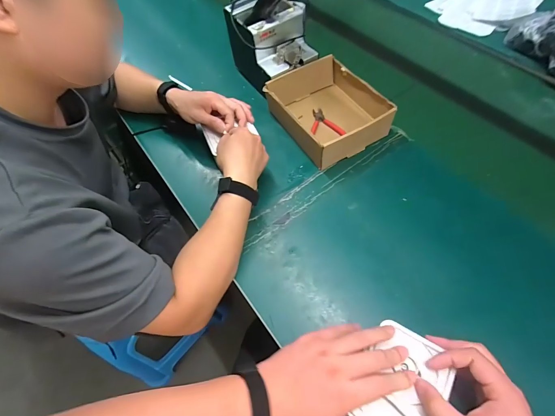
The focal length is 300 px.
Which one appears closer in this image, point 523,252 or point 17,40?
point 17,40

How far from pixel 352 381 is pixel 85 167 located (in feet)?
1.580

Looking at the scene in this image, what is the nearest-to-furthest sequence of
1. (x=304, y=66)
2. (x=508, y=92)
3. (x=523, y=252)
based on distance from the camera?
(x=523, y=252) < (x=304, y=66) < (x=508, y=92)

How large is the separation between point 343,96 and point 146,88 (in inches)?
16.48

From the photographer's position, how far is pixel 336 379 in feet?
1.055

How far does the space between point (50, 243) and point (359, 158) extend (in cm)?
50.6

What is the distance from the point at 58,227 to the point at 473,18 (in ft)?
3.589

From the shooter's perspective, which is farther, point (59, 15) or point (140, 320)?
point (140, 320)

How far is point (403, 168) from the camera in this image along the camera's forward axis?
0.582 meters

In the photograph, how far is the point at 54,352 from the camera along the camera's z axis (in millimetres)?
1121

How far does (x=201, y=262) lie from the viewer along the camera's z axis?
437mm

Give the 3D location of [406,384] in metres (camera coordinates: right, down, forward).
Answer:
(0.148, 0.202, 0.342)

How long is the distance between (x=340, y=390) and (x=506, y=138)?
1.748 ft

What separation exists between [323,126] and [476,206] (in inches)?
12.96

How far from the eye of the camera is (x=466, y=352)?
0.344m

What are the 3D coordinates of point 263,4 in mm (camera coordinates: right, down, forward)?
(-27, -394, 578)

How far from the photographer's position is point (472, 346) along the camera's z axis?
35.2 centimetres

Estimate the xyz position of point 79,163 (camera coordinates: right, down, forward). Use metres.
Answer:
(-0.298, -0.067, 0.448)

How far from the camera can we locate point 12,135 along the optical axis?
0.333 m

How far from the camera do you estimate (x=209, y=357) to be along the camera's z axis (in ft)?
3.598

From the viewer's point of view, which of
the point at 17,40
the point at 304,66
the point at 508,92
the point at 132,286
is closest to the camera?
the point at 17,40

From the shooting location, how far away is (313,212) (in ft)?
1.763

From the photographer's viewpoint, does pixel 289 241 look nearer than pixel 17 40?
No
